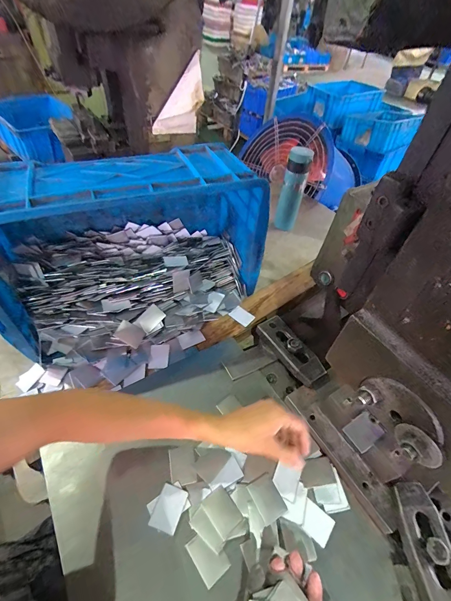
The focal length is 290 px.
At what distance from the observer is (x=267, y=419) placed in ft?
1.173

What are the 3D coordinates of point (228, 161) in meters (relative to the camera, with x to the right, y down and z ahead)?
(0.005, -0.272, 0.569)

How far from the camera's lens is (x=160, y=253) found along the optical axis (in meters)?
0.624

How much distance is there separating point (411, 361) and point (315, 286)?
1.490ft

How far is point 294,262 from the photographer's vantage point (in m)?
0.843

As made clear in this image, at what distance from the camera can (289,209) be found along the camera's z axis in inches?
33.98

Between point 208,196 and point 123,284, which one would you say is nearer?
point 123,284

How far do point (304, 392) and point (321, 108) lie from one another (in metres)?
2.101

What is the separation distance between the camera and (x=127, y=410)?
326 millimetres

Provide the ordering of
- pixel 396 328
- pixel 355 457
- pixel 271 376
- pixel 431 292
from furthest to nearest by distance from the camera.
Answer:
pixel 271 376
pixel 355 457
pixel 396 328
pixel 431 292

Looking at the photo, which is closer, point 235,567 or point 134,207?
point 235,567

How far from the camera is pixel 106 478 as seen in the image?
397 mm

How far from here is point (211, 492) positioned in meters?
0.386

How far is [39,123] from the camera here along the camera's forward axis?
1258mm

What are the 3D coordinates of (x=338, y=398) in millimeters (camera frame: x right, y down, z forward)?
(161, 140, 415)

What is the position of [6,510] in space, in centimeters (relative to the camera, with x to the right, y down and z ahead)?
(-36.3, 34.9, 48.3)

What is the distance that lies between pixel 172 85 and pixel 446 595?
1531mm

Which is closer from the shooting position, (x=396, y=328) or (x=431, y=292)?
(x=431, y=292)

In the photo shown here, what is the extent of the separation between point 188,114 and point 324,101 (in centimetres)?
117.4

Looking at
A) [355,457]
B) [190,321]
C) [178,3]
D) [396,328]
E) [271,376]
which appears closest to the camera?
[396,328]

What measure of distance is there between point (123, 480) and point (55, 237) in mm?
427

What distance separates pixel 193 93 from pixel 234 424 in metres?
1.283

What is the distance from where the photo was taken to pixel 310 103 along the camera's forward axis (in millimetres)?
1965
